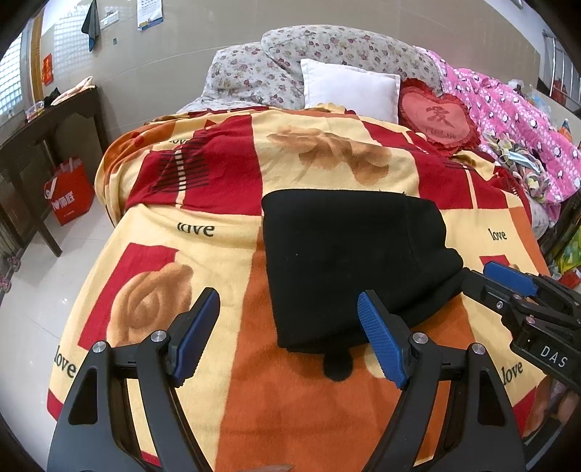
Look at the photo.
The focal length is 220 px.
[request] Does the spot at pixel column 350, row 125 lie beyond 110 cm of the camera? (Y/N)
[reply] N
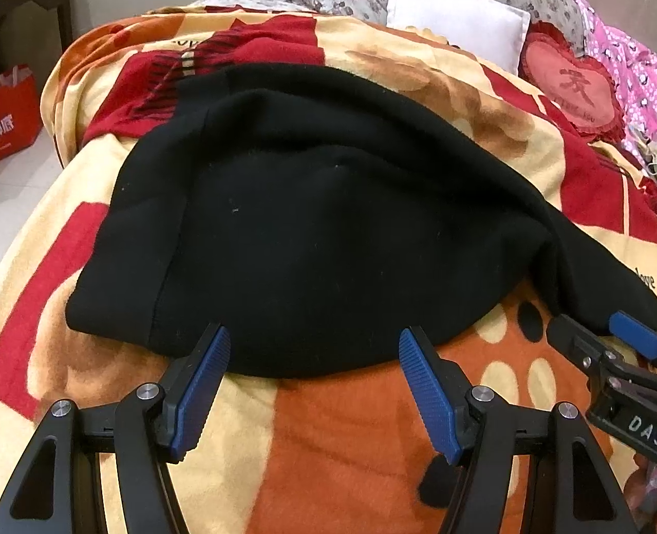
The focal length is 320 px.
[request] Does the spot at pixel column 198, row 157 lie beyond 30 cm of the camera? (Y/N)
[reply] N
